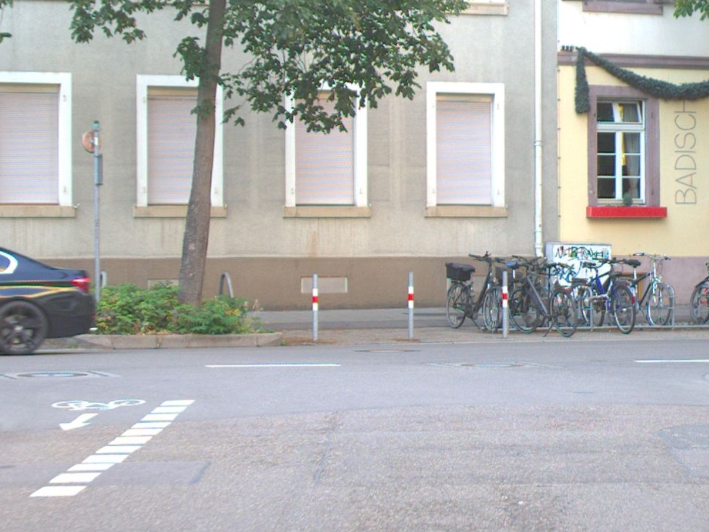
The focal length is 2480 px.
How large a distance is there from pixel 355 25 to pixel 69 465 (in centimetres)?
2030

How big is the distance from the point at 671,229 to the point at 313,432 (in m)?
25.7

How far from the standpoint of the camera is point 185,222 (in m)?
40.3

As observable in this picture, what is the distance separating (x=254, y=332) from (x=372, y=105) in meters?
4.26

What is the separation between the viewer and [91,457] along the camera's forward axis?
16847 millimetres

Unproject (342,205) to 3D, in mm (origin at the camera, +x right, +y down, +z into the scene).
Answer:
(-200, -1000, 41262)

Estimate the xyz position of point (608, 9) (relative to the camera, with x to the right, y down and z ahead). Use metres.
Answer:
(4.42, -4.44, 42.95)

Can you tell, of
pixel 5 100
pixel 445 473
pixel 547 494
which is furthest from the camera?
pixel 5 100

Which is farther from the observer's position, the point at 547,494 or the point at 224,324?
the point at 224,324

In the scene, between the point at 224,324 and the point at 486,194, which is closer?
the point at 224,324

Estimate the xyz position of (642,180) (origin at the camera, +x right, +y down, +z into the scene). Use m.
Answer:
(5.08, -1.50, 43.39)

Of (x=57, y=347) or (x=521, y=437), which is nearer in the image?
(x=521, y=437)

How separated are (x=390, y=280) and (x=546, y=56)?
4782mm

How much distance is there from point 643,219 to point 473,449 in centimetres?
2680

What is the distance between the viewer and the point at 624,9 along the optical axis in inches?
1695

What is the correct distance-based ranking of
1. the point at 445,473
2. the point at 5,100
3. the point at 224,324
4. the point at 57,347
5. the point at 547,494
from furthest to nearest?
the point at 5,100
the point at 224,324
the point at 57,347
the point at 445,473
the point at 547,494

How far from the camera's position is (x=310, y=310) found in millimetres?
40523

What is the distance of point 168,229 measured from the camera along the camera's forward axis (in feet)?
132

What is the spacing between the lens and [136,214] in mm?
40066

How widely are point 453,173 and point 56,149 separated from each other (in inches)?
268

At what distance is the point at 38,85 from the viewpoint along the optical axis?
39.7 metres

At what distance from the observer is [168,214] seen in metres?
40.3

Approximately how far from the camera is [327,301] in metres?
41.1
